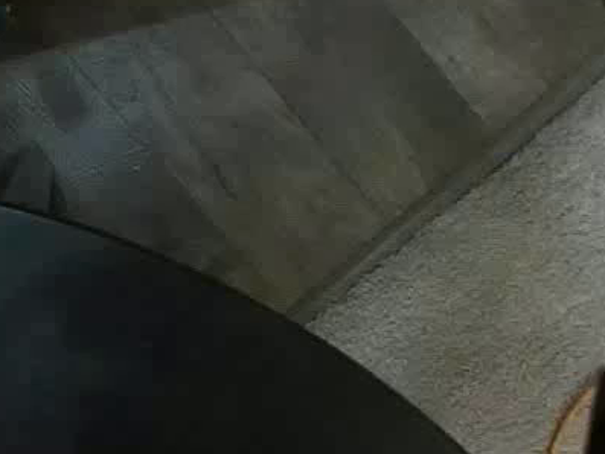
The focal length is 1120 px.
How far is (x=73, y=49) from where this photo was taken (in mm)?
1309

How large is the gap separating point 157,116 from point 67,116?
10.7cm

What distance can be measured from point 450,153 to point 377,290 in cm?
18.8

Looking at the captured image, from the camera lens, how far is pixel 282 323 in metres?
0.571

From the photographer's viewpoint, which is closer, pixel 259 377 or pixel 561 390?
pixel 259 377

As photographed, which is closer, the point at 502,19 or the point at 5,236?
the point at 5,236

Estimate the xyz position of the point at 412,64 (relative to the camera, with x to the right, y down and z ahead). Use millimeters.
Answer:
(123, -189, 1384)

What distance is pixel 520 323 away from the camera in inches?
58.24

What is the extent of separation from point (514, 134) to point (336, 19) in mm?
259

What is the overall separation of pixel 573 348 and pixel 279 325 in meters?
0.992

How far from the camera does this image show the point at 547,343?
1488 millimetres

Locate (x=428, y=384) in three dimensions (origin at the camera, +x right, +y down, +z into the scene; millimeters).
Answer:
(157, 203, 1472)

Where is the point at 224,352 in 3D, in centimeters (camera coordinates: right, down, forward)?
(-3.9, 6.4, 56.8)

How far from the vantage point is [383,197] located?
140.7cm

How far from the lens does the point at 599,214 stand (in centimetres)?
147.6

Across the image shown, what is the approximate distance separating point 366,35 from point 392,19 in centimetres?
3.5

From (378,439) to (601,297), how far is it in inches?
37.85

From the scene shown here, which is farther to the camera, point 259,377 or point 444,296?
point 444,296

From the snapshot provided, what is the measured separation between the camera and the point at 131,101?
1328 mm

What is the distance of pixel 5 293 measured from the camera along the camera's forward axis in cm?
54.4

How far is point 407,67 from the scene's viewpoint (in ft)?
4.540
